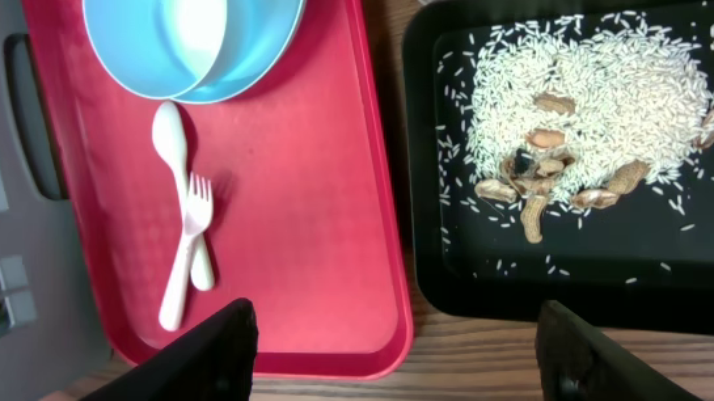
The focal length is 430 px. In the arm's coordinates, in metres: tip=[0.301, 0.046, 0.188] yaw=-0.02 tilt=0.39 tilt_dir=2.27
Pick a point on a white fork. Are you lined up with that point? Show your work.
White fork: at (199, 193)
Going straight down, the gripper lands at: (474, 179)
Error right in the picture ≈ -0.214 m
Error up in the picture ≈ -0.023 m
Picture right, in the arm's axes = (cos(yaw), sin(yaw)) = (cos(-0.02), sin(-0.02)) = (1.000, -0.020)
Picture up, in the arm's axes = (-sin(yaw), cos(yaw)) = (0.020, 1.000)
Move = error right × picture right + error up × picture up = -0.214 × (1.000, -0.020) + (-0.023) × (0.020, 1.000) = (-0.214, -0.019) m
Goal = tip + move = (0.301, 0.046) + (-0.214, -0.019) = (0.087, 0.027) m
Distance to move = √((-0.214)² + (-0.019)²) = 0.215 m
Lined up (within 0.02 m)? 0.215 ≥ 0.02, so no
